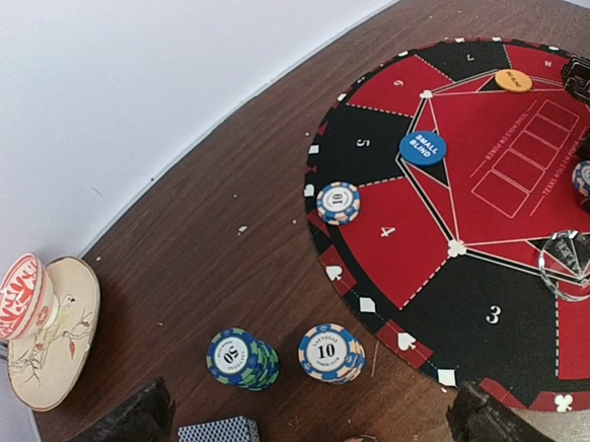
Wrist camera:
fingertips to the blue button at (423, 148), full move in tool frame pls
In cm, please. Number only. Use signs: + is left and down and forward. -11.3, -2.8, 26.7
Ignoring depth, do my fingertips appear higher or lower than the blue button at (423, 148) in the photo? lower
